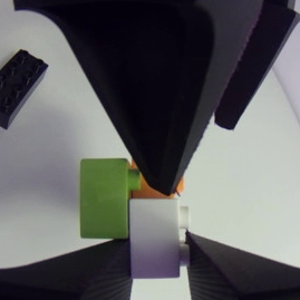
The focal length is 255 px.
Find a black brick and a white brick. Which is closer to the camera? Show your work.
Black brick: at (12, 88), depth ≈ 15.6 cm
White brick: at (154, 241), depth ≈ 11.0 cm
Depths: 11.0 < 15.6
Closer to the camera: white brick
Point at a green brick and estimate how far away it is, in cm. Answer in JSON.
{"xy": [102, 195], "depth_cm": 11.2}
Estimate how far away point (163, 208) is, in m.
0.113
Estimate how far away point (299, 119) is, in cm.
63.4
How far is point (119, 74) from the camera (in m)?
0.065
